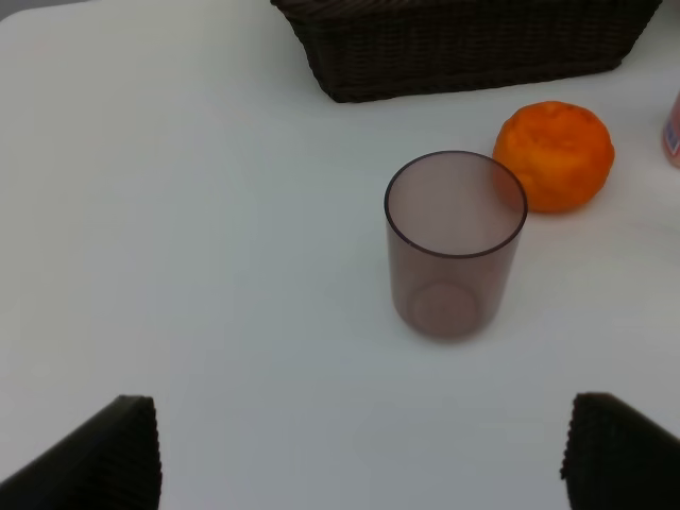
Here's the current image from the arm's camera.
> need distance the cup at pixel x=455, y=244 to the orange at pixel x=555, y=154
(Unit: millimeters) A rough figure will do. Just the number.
90
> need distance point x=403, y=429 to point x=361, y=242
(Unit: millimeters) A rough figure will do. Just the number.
132
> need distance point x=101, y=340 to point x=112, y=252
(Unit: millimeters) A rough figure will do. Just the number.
68
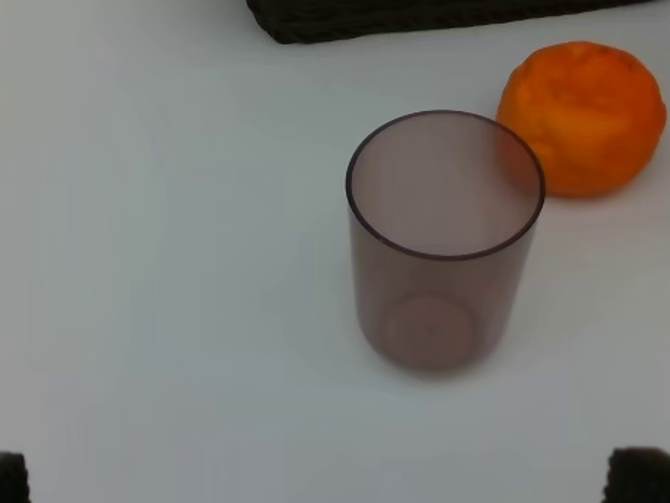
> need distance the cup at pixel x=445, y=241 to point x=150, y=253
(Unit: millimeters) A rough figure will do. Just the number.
145
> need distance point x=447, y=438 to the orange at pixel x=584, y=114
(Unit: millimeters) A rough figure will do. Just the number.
161
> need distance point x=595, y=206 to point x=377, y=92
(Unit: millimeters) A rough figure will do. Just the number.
130
